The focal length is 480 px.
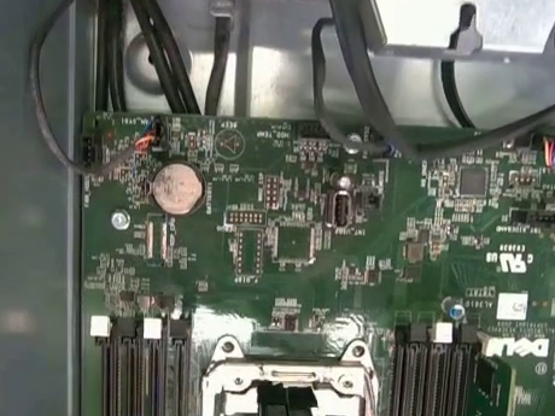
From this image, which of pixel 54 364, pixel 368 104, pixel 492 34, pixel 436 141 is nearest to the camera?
pixel 492 34

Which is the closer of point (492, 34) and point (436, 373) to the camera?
point (492, 34)

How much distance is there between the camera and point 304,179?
203mm

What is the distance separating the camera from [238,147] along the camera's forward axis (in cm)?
20.0

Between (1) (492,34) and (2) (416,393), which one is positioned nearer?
(1) (492,34)

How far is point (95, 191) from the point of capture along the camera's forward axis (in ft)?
0.65

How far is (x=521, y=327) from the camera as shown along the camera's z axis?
0.21 metres

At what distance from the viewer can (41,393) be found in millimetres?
170

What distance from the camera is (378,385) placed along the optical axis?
0.690ft

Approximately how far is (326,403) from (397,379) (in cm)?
3.3

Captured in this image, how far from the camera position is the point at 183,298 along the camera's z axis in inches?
8.00

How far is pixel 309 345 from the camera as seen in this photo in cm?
20.8

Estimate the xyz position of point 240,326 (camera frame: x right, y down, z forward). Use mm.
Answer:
(-16, 51, 206)

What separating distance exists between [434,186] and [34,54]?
161 millimetres

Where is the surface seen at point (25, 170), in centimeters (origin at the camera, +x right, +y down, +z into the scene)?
(-8.2, -1.2, 15.2)

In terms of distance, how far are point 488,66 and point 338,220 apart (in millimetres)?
101

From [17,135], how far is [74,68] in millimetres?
54

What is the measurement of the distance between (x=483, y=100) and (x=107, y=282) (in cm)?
18.5

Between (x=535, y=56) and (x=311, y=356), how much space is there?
0.14 m

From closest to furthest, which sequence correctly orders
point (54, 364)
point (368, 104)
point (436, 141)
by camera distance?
point (368, 104)
point (54, 364)
point (436, 141)

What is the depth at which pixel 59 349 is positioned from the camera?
187mm

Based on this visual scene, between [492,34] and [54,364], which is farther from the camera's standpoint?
[54,364]

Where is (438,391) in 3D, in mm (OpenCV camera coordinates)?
(71, 81, 210)
